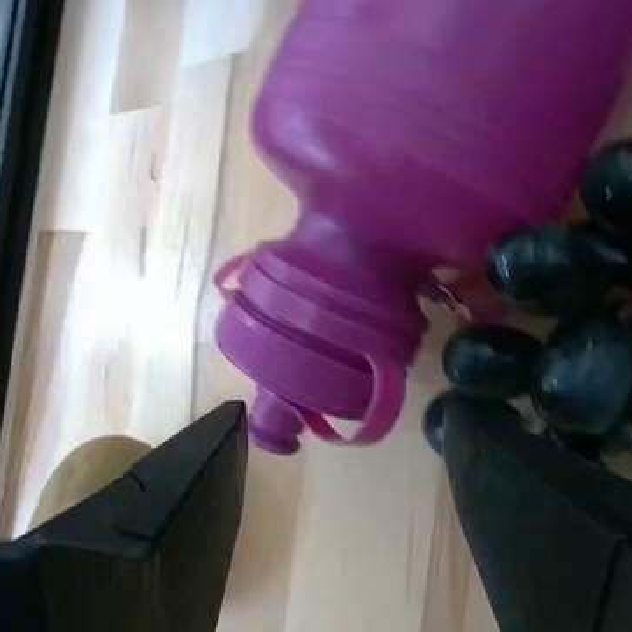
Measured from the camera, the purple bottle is 103 millimetres away.
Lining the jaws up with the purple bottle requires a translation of 15 millimetres to the right and 42 millimetres up.
